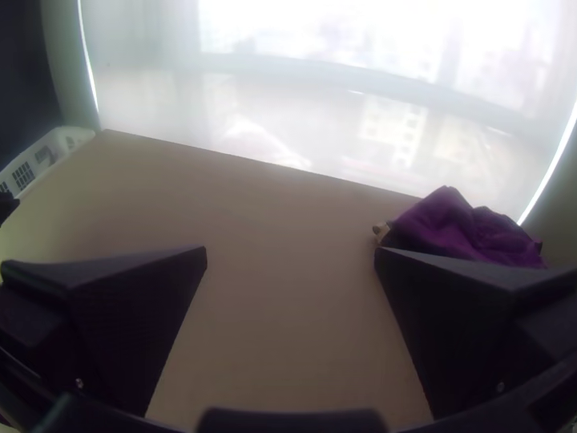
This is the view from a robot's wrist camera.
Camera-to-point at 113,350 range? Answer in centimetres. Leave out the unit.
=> 5.1
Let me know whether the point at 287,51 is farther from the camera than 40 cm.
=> yes
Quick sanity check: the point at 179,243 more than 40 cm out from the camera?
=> yes
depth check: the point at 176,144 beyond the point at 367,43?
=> yes
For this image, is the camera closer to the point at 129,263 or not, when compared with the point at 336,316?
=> yes
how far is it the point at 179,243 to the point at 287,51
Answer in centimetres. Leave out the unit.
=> 55.7
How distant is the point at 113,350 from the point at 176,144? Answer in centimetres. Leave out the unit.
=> 76.9
